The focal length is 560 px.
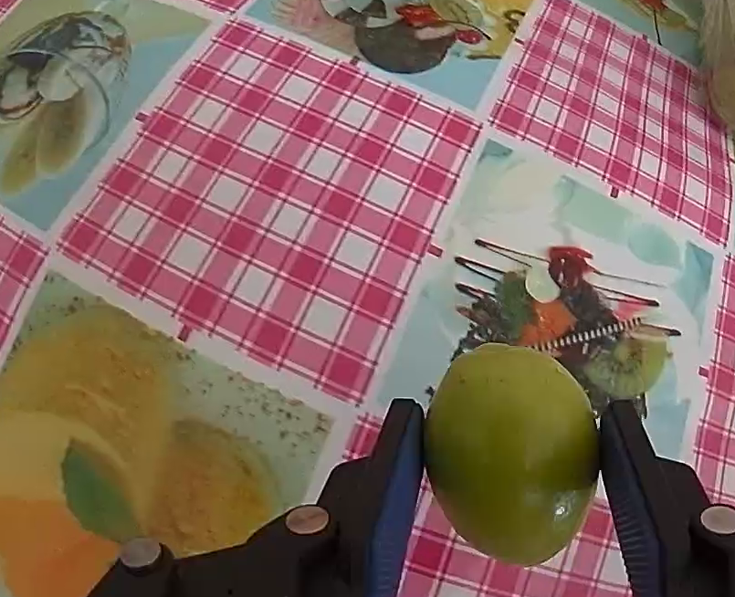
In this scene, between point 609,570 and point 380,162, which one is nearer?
point 609,570

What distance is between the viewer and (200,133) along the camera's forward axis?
20.3cm

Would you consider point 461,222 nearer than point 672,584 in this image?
No

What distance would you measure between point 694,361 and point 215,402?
178mm

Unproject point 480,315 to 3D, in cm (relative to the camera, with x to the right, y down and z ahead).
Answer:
(3.9, 0.6, 19.1)

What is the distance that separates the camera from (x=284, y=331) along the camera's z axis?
181mm

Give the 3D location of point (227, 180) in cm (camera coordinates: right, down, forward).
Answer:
(-5.2, -4.2, 19.7)

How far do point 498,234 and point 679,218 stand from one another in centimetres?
8.8

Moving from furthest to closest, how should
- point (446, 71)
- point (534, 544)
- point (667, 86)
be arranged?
point (667, 86), point (446, 71), point (534, 544)

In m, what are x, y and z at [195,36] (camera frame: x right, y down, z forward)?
(-0.081, -0.110, 0.219)

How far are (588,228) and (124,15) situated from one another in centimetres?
23.0

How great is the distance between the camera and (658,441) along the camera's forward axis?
0.595 feet

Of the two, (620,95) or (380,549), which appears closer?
(380,549)

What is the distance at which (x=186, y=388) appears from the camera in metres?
0.17

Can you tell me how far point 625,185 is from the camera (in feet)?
0.71

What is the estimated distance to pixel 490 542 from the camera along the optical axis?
0.358 ft

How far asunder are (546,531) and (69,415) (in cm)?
14.6

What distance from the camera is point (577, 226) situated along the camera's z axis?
0.684 feet

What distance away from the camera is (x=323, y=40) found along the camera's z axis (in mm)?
225

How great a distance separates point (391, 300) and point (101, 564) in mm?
132

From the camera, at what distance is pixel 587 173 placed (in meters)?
0.22

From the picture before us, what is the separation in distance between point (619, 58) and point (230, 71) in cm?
19.7

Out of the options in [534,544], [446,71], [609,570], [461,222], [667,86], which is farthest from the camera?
[667,86]
